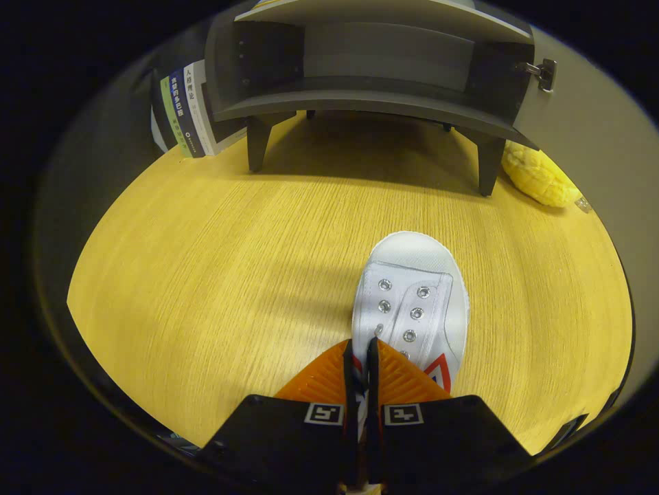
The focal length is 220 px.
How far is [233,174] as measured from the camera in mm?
337

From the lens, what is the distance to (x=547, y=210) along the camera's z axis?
22.9 cm

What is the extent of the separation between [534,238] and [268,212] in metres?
0.338

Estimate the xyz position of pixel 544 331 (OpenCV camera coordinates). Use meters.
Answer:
(0.198, 0.091, 0.122)

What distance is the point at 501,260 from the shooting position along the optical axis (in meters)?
0.183

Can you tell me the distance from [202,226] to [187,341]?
0.165 metres

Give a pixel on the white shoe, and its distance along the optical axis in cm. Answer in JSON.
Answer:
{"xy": [412, 295], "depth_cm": 13.5}

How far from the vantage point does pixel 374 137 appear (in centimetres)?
37.1

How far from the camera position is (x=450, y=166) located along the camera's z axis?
302 mm

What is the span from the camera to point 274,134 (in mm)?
423

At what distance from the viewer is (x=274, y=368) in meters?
0.146

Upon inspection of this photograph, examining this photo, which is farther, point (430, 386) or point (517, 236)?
point (517, 236)

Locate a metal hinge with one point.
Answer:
(543, 72)

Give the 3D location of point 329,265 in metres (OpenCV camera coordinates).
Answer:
(-0.001, 0.018, 0.203)

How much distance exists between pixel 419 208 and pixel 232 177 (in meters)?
0.291

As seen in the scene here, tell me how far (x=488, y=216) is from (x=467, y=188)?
6.5cm

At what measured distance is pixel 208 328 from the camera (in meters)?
0.171

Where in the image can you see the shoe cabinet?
[375, 69]

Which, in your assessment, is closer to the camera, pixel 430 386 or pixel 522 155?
pixel 430 386
